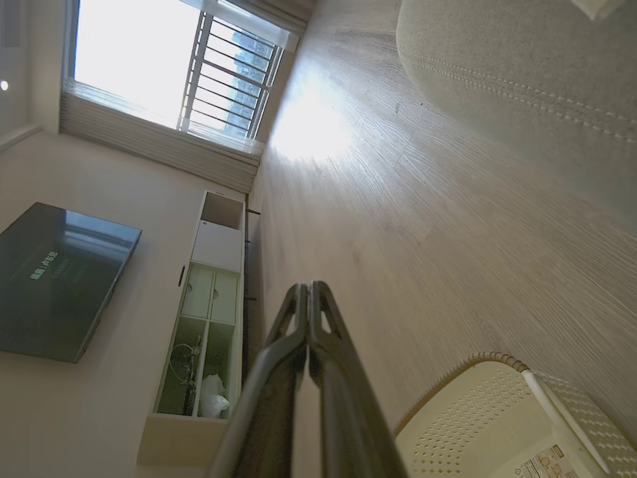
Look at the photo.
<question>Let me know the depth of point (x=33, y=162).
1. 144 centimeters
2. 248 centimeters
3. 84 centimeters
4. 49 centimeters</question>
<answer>2</answer>
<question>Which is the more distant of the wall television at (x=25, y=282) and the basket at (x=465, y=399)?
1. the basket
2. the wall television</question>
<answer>2</answer>
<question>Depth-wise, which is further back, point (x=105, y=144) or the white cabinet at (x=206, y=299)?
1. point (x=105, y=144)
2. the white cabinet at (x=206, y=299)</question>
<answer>1</answer>
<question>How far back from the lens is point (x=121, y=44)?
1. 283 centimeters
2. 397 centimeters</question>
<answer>1</answer>
